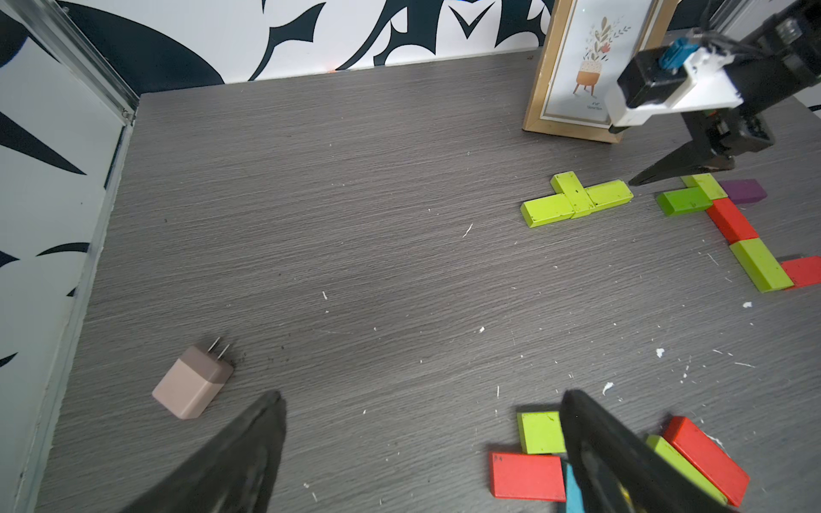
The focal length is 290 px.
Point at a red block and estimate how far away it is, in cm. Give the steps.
Location: (526, 476)
Edge pixels: (490, 475), (562, 479)
Size in pixels = sqrt((562 - 490)**2 + (479 - 475)**2) = 72 px
Real size ~ 6.0 cm
Distance from the camera = focal length * real size / size in pixels = 290 * 6.0 / 72 = 24.2 cm
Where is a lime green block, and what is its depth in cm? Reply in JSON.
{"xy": [540, 435], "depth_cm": 25.3}
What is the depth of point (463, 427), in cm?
26.6
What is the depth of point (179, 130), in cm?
42.6
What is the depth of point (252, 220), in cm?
35.9
